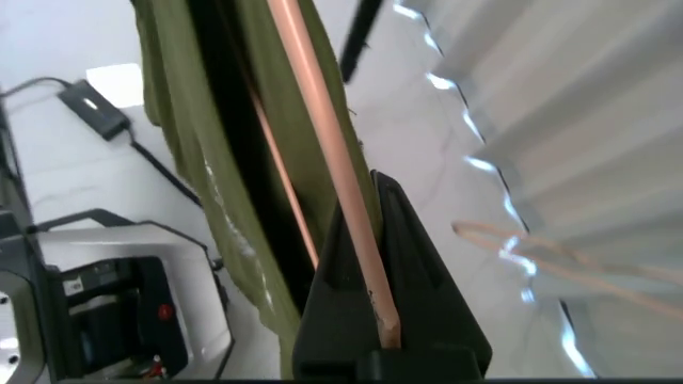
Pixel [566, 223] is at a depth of 111.0 centimetres.
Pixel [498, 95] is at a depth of 126.7 centimetres.
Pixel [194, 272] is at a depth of 87.4 centimetres.
